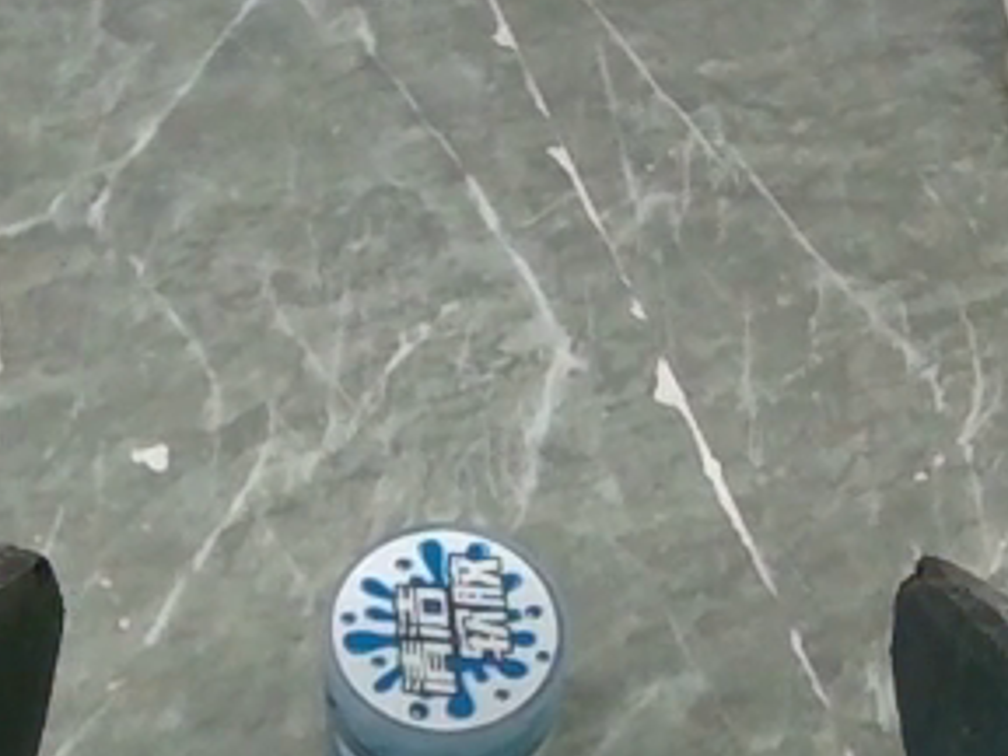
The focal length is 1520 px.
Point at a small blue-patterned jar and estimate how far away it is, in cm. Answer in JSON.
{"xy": [442, 621], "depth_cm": 39.0}
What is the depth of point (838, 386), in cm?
54.0
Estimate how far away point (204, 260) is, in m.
0.551
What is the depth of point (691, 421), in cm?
52.6
